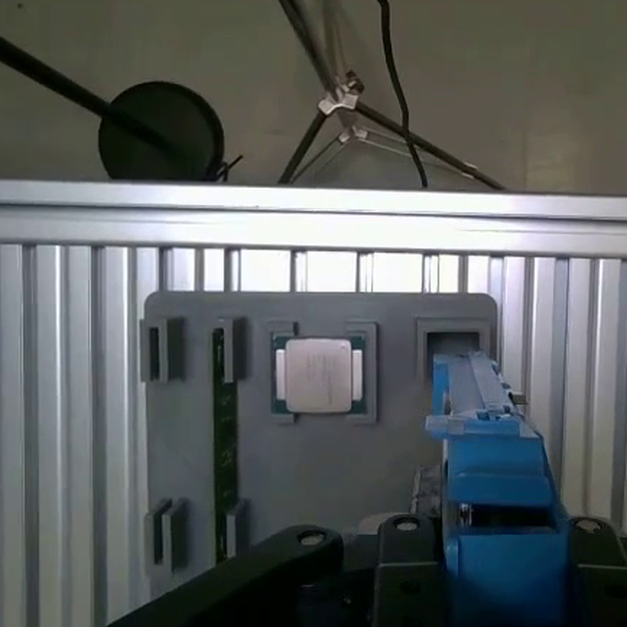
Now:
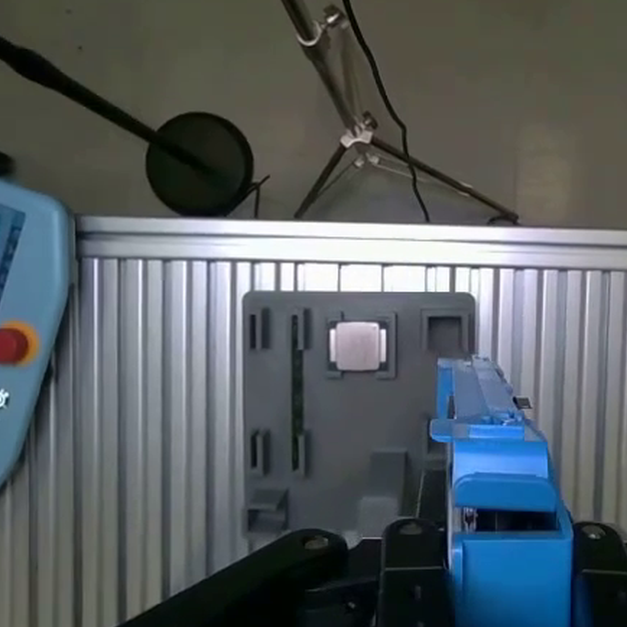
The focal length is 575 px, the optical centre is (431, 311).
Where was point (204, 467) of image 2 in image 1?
[88, 555]
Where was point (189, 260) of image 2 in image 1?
[65, 245]
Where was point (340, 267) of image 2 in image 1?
[294, 256]
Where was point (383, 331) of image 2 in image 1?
[358, 353]
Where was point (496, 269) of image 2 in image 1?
[527, 258]
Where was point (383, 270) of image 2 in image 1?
[359, 260]
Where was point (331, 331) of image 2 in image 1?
[278, 353]
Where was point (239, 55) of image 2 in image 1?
[206, 16]
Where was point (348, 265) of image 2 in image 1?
[307, 251]
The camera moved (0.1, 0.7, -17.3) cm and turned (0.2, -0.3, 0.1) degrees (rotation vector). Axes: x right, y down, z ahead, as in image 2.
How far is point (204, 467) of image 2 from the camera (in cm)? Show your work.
Match in image 1: (88, 555)
Lens distortion: small
With the camera's turn undone = (88, 555) rotated by (-0.2, 0.3, -0.1) degrees = (92, 557)
Shift in x = 92 - 204 = -112 px
Pixels from centre = 92 - 431 = -339 px
Depth = (focal length * move right - pixels from centre * move ahead) / shift = (575 * 0.1 - (-339) * (-17.3)) / (-112) = (57.5 - 5864.7) / (-112) = -5807.2 / (-112) = 51.9 cm
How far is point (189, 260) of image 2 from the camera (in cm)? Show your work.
Match in image 1: (65, 245)
Lens distortion: small
With the camera's turn undone = (65, 245) rotated by (-0.2, 0.3, -0.1) degrees = (69, 248)
Shift in x = 69 - 189 = -120 px
Pixels from centre = 69 - 431 = -362 px
Depth = (focal length * move right - pixels from centre * move ahead) / shift = (575 * 0.1 - (-362) * (-17.3)) / (-120) = (57.5 - 6262.6) / (-120) = -6205.1 / (-120) = 51.7 cm
